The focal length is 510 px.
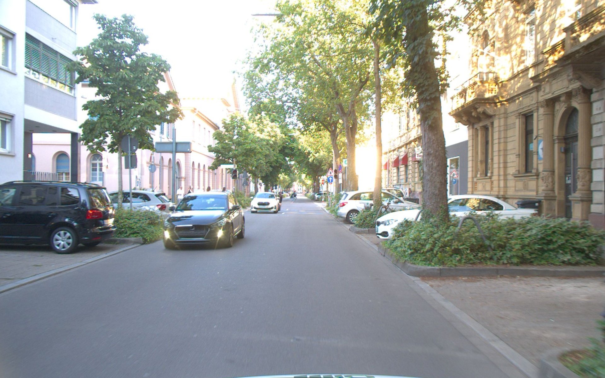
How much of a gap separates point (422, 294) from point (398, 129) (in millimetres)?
39177

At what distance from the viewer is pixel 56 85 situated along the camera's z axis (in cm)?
2366

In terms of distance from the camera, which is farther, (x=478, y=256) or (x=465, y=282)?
(x=478, y=256)

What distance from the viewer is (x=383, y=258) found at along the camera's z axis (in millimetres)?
11460

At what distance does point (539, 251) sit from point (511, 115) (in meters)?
12.7

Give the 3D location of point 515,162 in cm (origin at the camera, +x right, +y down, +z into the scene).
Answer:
(843, -90, 2062)

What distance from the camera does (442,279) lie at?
28.3 feet

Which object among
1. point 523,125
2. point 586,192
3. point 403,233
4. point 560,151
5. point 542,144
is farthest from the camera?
point 523,125

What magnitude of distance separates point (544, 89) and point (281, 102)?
67.4 feet

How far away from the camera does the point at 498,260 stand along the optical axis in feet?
30.8

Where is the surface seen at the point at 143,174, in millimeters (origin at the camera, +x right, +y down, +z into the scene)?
(-11964, -829, 37093)

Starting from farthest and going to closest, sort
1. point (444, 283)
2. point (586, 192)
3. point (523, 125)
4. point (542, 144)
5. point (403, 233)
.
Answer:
point (523, 125) > point (542, 144) > point (586, 192) > point (403, 233) > point (444, 283)

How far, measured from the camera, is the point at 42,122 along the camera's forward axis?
22.1m

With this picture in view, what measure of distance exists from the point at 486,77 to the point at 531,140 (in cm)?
516

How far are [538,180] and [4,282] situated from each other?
16838mm

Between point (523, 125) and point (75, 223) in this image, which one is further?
point (523, 125)

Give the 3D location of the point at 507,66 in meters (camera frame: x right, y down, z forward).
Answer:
(8.41, -4.81, 21.42)

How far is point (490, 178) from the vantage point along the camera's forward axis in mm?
22865

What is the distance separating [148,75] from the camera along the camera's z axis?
16.2 meters

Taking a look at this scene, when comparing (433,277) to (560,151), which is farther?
(560,151)

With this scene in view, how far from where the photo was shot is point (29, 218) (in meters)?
11.8

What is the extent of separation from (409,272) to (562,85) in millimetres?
10167

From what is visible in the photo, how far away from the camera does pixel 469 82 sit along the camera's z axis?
25424 mm
